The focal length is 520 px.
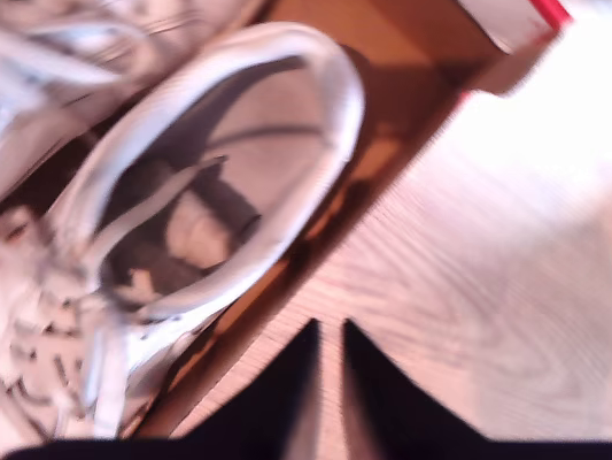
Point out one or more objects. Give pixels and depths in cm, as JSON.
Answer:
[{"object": "wooden table", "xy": [521, 291], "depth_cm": 31.3}]

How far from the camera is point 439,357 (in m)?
0.31

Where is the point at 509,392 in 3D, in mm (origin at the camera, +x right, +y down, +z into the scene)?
(123, 98, 316)

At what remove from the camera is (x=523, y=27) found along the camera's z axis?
18.9 centimetres

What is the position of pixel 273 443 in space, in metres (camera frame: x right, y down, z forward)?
(-0.005, 0.030, 0.075)

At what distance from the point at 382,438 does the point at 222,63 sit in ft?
0.54

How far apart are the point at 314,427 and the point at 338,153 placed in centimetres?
12.2

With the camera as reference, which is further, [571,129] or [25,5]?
[571,129]

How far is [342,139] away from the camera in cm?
20.7

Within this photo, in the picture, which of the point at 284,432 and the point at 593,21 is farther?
the point at 593,21

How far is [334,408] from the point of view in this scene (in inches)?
11.86

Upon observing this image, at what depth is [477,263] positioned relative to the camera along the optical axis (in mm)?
307

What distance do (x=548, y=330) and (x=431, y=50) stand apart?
0.18 meters

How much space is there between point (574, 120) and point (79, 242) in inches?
10.99

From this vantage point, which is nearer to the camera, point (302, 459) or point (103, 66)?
point (302, 459)

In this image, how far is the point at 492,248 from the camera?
1.011 ft

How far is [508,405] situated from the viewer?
31.6 cm

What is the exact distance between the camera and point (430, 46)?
29.0 cm
